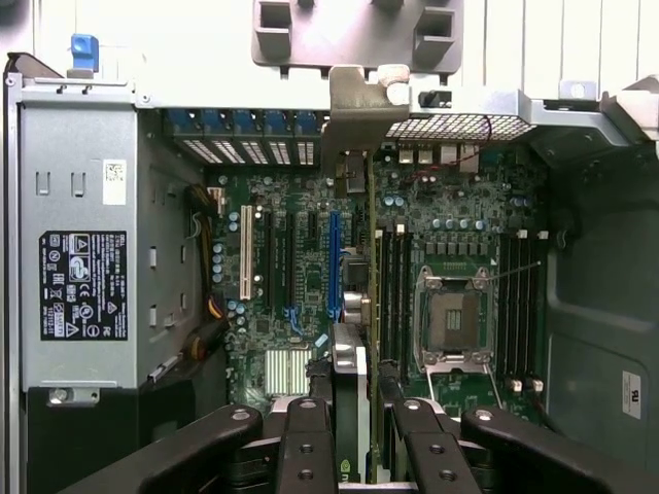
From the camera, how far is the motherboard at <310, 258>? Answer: approx. 382 mm
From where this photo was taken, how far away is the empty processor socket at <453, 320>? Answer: approx. 387 mm
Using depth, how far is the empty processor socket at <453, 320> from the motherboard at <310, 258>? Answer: approx. 149 mm
